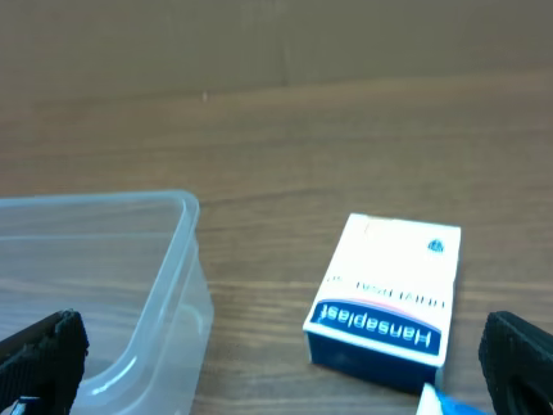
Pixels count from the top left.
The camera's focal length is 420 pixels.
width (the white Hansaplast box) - 0.08 meters
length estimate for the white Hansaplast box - 0.11 meters
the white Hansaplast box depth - 0.24 meters
